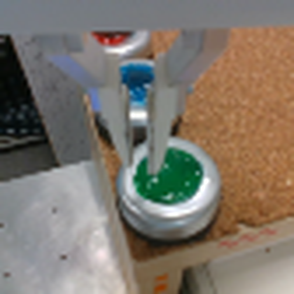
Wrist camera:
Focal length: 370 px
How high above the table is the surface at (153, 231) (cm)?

About 2.1 centimeters.

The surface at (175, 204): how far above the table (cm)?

About 3.6 centimeters.

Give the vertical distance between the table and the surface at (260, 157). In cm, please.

About 0.0 centimeters.

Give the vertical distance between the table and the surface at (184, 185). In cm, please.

About 3.9 centimeters.

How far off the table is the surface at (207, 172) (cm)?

About 3.6 centimeters.

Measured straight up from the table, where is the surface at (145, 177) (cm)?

About 3.8 centimeters.

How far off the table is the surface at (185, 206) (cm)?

About 3.6 centimeters.

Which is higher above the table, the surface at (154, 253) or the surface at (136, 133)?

The surface at (136, 133).

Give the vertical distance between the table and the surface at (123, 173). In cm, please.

About 3.4 centimeters.

